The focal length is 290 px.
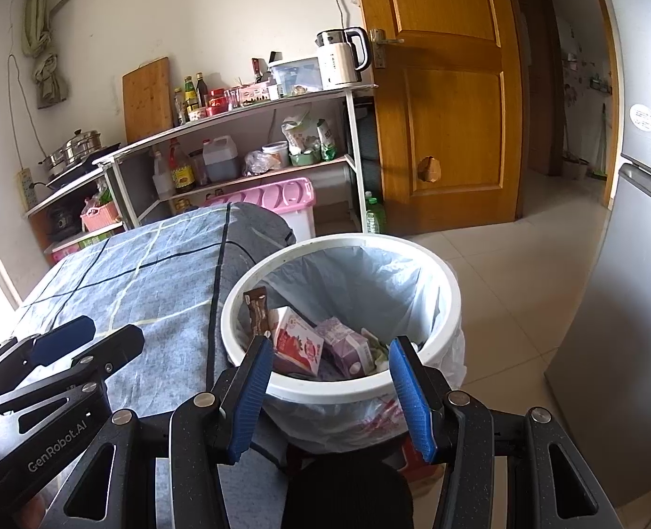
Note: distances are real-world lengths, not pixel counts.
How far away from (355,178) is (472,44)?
0.89 metres

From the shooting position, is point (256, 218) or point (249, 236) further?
point (256, 218)

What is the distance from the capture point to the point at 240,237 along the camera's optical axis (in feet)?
1.55

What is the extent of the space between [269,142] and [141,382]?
139.9 cm

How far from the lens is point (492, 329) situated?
81.7cm

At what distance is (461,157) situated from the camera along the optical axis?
3.915 ft

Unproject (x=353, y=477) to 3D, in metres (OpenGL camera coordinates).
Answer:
(0.028, -0.219, -0.240)

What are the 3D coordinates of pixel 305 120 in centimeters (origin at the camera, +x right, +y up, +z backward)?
(-9.0, 63.5, -117.2)

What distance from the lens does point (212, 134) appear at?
1.29 metres

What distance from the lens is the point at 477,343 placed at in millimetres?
790

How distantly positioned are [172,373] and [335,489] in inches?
7.72

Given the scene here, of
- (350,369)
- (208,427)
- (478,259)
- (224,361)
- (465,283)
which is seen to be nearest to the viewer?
(208,427)

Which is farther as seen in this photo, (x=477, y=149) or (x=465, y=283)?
(x=477, y=149)

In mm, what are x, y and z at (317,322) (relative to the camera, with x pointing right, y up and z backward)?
(-11, -82, -402)

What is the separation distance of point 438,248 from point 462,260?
0.14 meters

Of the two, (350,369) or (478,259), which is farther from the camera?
(478,259)

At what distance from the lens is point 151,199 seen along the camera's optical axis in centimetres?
125.9

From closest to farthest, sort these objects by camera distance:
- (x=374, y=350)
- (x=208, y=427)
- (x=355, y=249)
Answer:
(x=208, y=427)
(x=374, y=350)
(x=355, y=249)

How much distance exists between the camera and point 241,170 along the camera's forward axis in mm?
1345

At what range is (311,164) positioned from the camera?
131.2 cm

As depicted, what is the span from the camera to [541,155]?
1944 mm

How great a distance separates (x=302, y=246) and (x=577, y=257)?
1439 mm

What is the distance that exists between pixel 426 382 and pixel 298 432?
209 millimetres
